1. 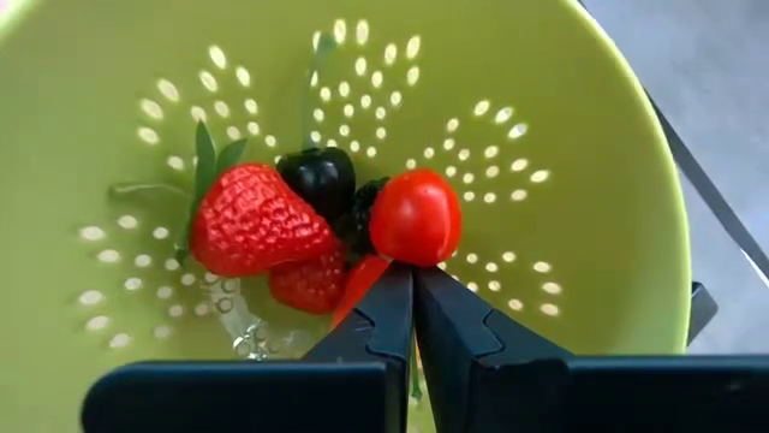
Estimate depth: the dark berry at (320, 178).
Approximately 11.7 centimeters
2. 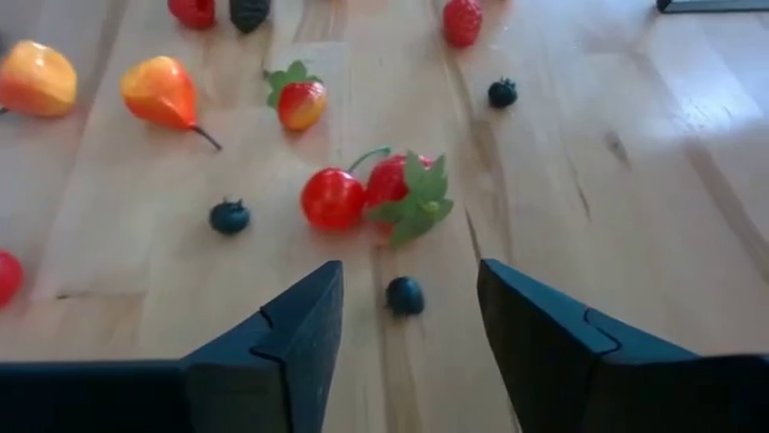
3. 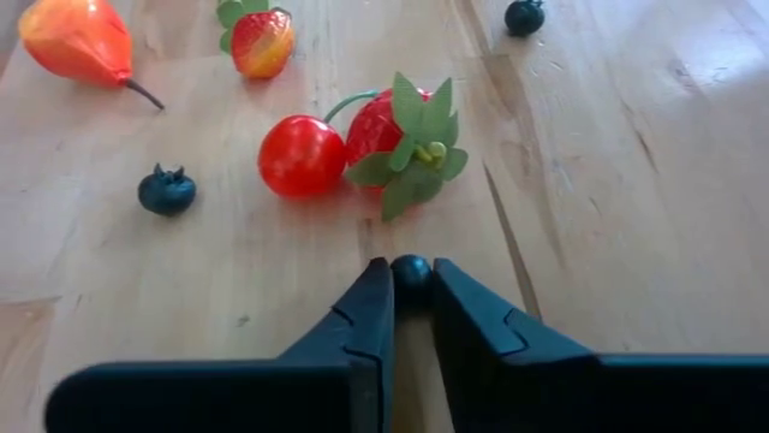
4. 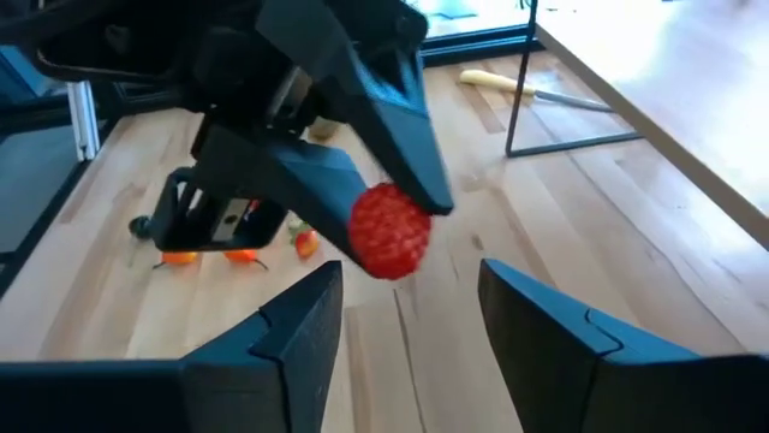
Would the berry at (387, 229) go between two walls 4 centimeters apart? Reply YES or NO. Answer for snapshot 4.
YES
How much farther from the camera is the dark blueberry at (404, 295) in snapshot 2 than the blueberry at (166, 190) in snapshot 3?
2.8 centimeters
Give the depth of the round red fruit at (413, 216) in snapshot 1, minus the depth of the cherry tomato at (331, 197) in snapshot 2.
-5.3 centimeters
